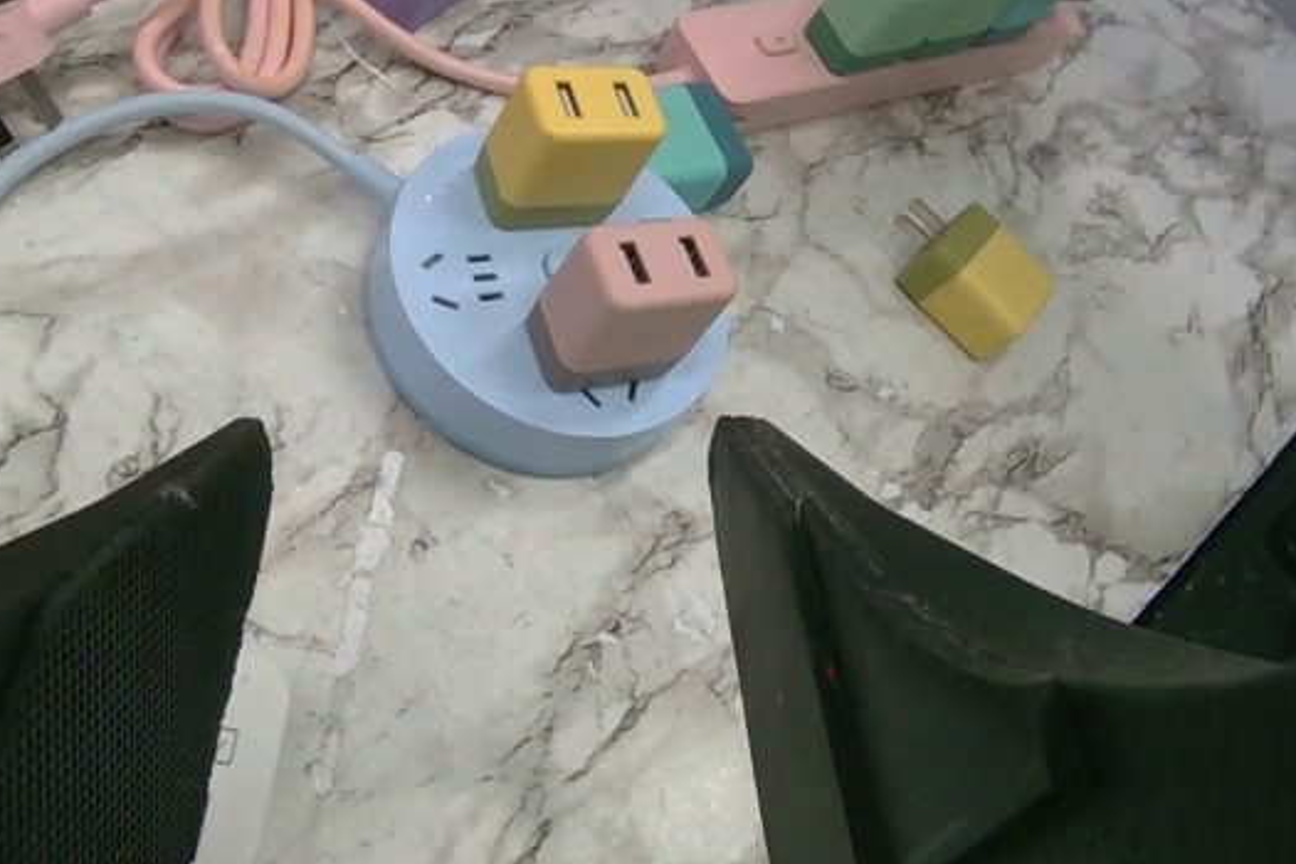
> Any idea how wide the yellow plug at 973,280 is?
45 mm
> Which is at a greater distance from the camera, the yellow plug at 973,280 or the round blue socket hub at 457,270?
The yellow plug
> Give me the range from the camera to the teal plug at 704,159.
364 mm
